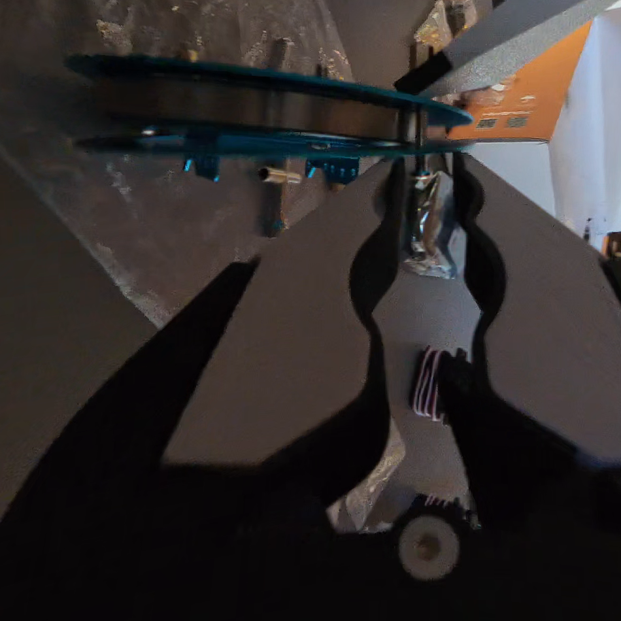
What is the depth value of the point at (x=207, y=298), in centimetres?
That's 9.4 cm.

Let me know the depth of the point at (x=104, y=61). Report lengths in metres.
About 0.121 m from the camera.

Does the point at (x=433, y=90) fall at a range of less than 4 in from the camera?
no

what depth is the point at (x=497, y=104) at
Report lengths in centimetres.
Somewhere near 39.4 cm.

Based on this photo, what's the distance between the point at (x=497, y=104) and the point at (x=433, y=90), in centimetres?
About 31.4 cm apart.

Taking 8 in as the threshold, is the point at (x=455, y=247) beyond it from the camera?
yes

